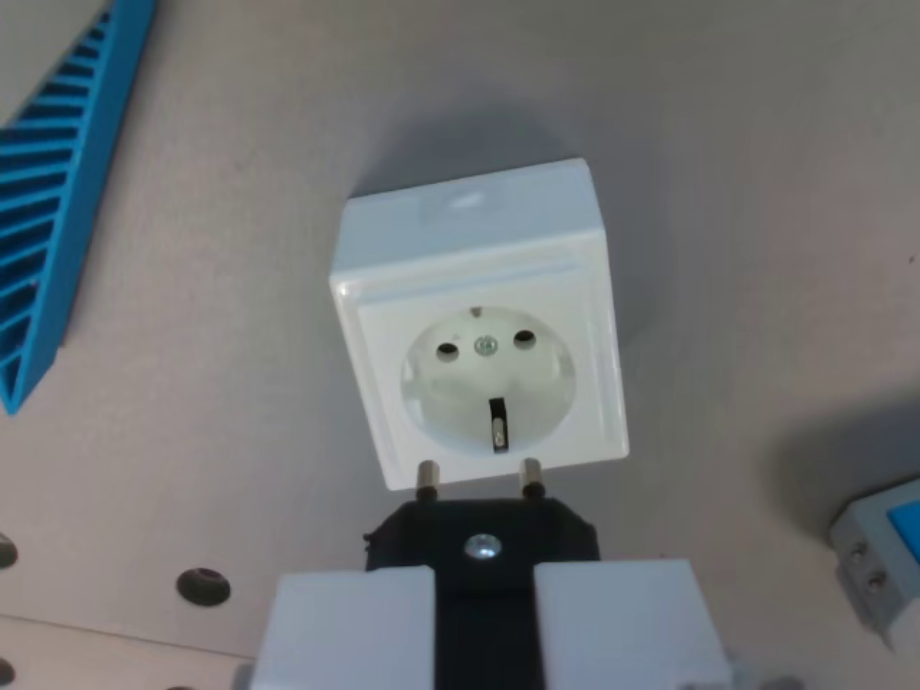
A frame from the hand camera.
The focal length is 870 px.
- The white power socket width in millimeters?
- ~58 mm.
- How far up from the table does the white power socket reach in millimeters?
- ~51 mm.
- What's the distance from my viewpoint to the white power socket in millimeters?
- ~190 mm.
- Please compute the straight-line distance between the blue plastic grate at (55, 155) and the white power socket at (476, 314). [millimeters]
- ~99 mm.
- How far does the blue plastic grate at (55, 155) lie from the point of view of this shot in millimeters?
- ~193 mm.
